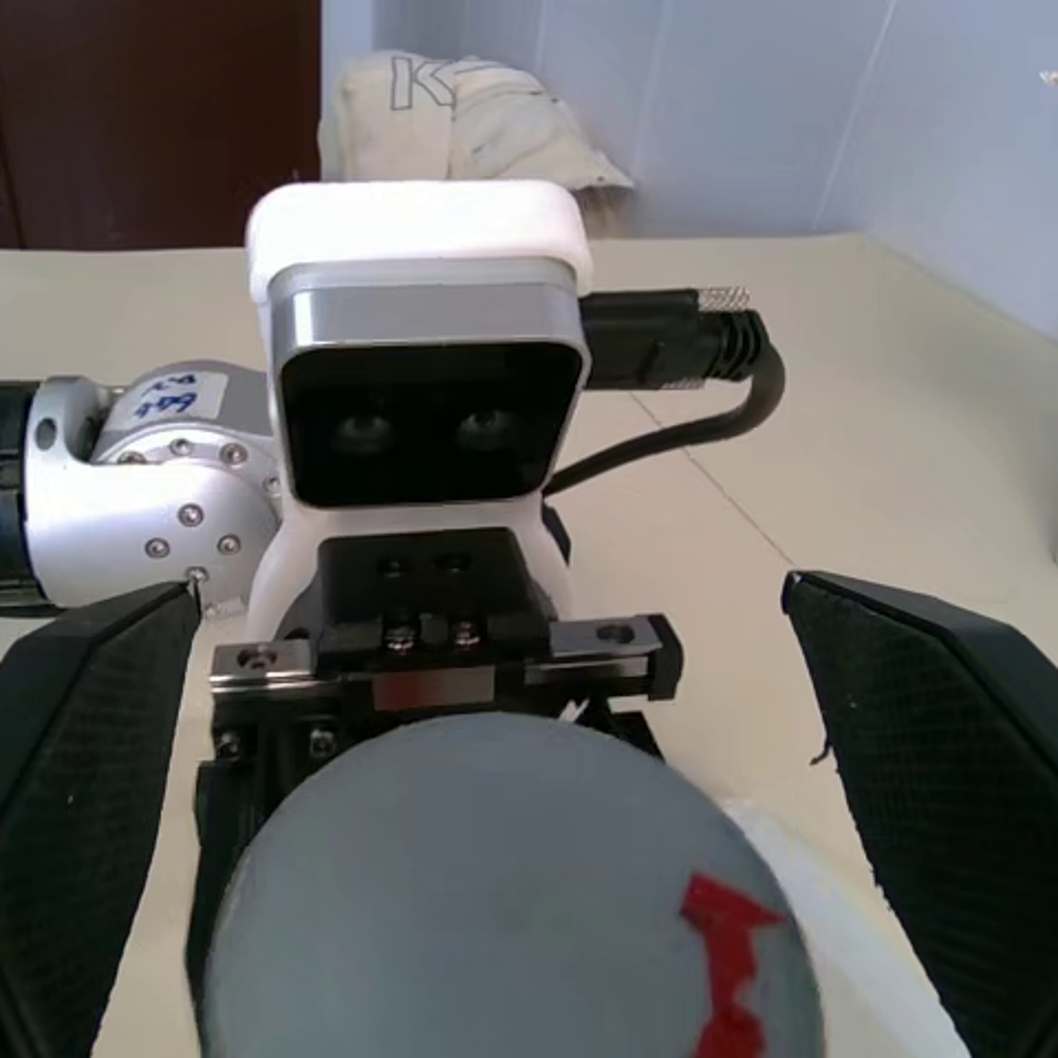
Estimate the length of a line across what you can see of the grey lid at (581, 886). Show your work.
Actual span ≈ 4.5 cm
Opposite edges: (232, 886), (776, 886)
Span in pixels = 776 − 232 = 544 px
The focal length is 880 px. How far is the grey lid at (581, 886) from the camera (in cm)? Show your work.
Depth = focal length × actual span ÷ span in pixels = 880 × 4.5 ÷ 544 = 7.3 cm
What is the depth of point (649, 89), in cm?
108.7
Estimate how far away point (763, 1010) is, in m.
0.064
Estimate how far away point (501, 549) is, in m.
0.146
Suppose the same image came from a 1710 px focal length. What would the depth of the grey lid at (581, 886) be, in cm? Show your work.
Depth = focal length × actual span ÷ span in pixels = 1710 × 4.5 ÷ 544 = 14.1 cm
